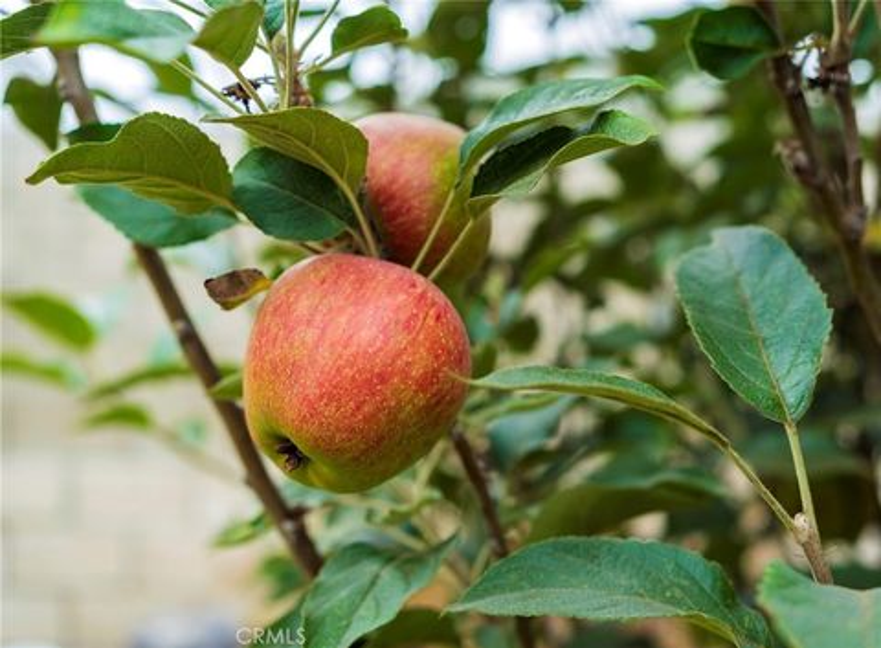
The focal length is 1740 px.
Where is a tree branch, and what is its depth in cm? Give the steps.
Location: (200, 351)
Opposite edges: (54, 50), (307, 571)
Apparent size = √((307 − 54)² + (571 − 50)²) = 579 px
True size ≈ 23.1 cm
Distance = focal length × true size ÷ apparent size = 1740 × 23.1 ÷ 579 = 69.4 cm
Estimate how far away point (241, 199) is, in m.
0.585
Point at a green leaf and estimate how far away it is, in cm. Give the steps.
Location: (599, 391)
Opposite edges: (470, 380), (727, 441)
Apparent size = √((727 − 470)² + (441 − 380)²) = 264 px
True size ≈ 7.7 cm
Distance = focal length × true size ÷ apparent size = 1740 × 7.7 ÷ 264 = 50.8 cm
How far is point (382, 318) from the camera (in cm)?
54.2
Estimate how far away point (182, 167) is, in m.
0.566
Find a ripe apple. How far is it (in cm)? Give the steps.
Location: (353, 371)
Opposite edges: (298, 480), (404, 268)
Apparent size = √((404 − 298)² + (480 − 268)²) = 237 px
True size ≈ 7.4 cm
Distance = focal length × true size ÷ apparent size = 1740 × 7.4 ÷ 237 = 54.3 cm
